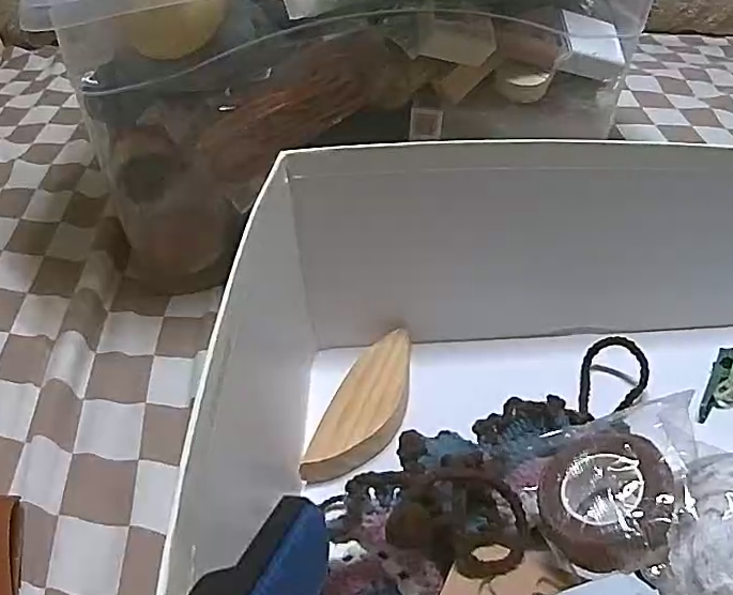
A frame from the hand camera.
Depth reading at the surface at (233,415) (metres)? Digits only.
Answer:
0.202
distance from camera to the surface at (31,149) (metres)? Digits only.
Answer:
0.548
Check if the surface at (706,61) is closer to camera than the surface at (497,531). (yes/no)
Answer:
No
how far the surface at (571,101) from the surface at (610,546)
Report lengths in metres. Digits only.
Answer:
0.289
